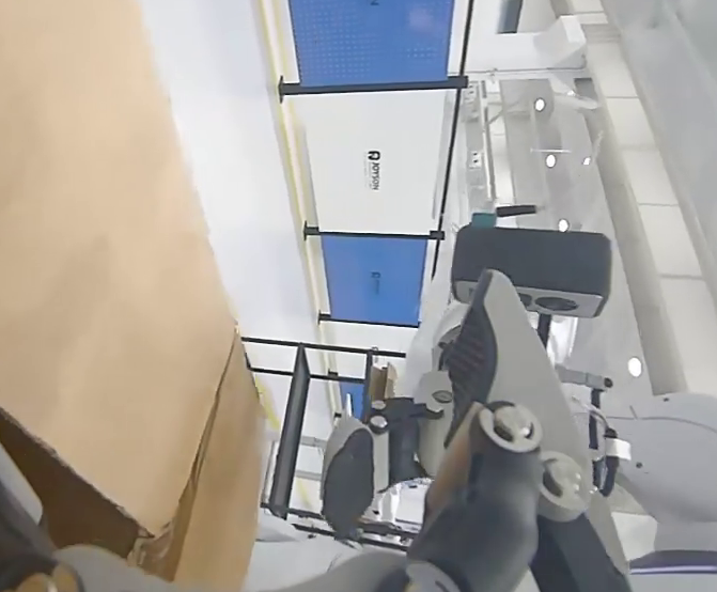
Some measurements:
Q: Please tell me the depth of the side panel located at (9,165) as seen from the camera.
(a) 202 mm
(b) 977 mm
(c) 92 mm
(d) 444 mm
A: (c)
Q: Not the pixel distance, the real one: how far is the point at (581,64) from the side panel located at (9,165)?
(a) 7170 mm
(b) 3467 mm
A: (a)
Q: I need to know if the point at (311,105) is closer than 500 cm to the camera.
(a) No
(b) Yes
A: (b)
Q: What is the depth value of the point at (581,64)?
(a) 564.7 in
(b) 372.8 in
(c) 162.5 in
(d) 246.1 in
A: (d)
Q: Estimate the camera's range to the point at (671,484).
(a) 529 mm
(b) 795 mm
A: (a)
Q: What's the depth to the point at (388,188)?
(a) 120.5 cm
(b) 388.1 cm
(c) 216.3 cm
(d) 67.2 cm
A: (b)
